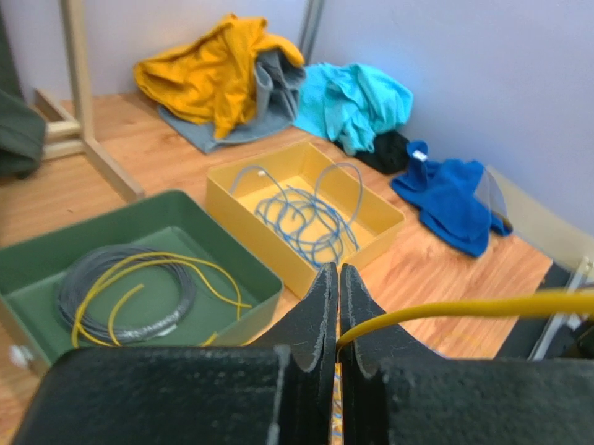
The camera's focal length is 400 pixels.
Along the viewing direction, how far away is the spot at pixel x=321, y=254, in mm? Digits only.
528
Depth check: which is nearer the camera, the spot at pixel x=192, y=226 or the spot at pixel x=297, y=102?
spot at pixel x=192, y=226
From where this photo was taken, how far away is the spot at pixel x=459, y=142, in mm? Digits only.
746
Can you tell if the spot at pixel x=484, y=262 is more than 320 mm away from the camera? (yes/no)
yes
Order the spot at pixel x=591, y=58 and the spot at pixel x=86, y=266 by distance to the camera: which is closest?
spot at pixel x=86, y=266
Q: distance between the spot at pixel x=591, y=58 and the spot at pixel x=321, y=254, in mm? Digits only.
503
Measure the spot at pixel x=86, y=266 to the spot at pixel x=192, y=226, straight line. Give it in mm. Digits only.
114
